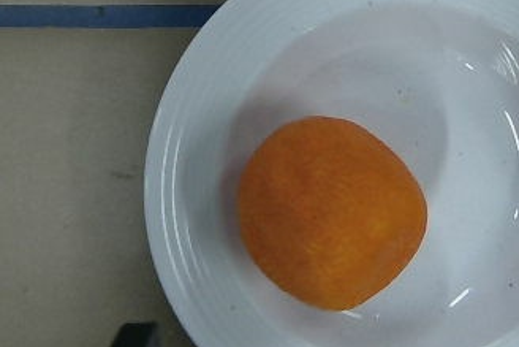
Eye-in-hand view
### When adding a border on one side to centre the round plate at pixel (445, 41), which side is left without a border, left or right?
Left

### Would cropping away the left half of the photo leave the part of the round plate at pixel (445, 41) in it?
Yes

